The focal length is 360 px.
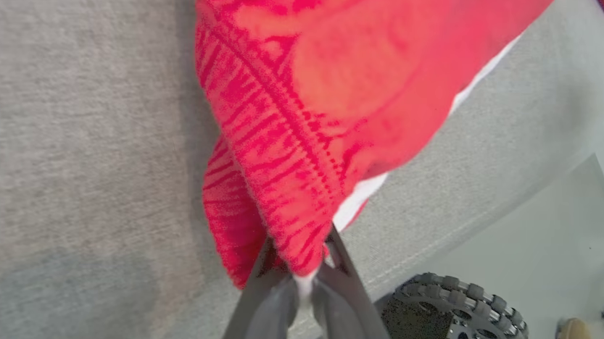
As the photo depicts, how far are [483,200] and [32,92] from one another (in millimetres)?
241

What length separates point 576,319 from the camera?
0.894m

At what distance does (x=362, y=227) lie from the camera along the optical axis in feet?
0.560

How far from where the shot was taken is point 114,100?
4.43 inches

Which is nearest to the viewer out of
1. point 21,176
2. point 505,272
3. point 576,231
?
point 21,176

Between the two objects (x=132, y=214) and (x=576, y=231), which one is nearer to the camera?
(x=132, y=214)

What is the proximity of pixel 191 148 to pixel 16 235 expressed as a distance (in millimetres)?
55

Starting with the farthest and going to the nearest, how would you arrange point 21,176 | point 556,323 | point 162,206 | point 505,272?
1. point 556,323
2. point 505,272
3. point 162,206
4. point 21,176

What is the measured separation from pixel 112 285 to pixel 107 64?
2.71 inches

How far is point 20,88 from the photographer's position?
9.9cm

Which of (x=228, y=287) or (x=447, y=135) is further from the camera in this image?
(x=447, y=135)

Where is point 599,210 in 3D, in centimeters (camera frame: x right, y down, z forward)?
(95.9, 13.2, 111.0)

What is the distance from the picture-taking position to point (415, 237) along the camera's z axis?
0.192 metres

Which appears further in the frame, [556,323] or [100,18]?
[556,323]

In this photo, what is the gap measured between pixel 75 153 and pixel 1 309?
45mm

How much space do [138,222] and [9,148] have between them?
0.040 metres

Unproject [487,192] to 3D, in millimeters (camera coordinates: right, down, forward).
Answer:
(124, 15, 236)

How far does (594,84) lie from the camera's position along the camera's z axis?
0.385 m

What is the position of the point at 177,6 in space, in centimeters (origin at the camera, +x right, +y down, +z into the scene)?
(-4.4, -5.8, 12.7)

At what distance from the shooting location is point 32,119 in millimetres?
100

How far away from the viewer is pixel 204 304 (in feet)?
0.407

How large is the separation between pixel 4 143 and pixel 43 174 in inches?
0.48

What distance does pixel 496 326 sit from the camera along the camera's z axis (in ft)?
1.476
